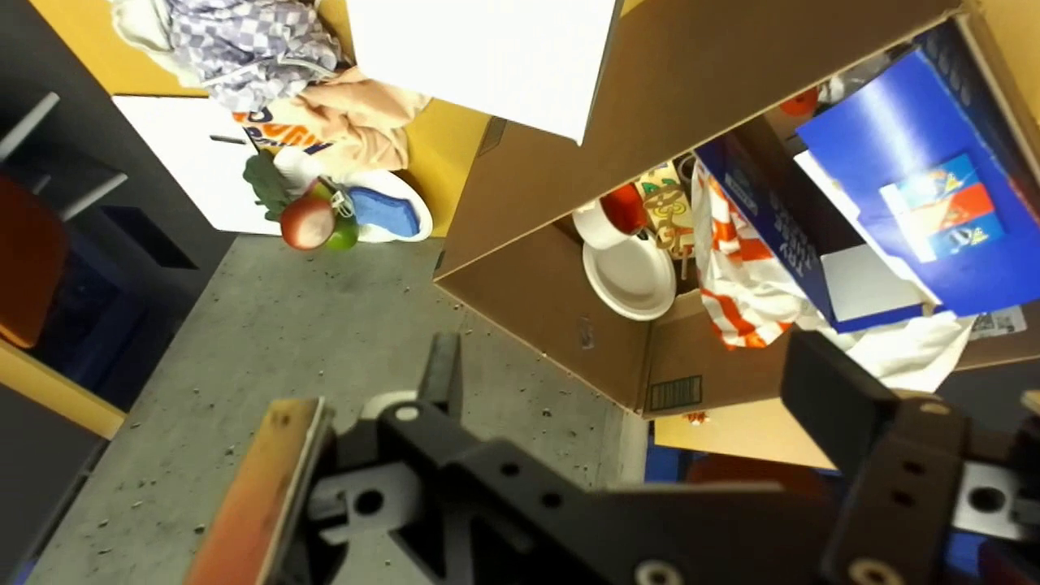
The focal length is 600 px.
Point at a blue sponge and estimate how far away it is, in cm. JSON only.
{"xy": [387, 212], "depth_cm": 90.4}
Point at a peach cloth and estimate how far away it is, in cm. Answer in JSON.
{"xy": [344, 119], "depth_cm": 74.3}
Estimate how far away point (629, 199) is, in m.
0.761
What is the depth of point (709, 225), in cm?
64.1
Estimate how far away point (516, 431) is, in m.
0.768
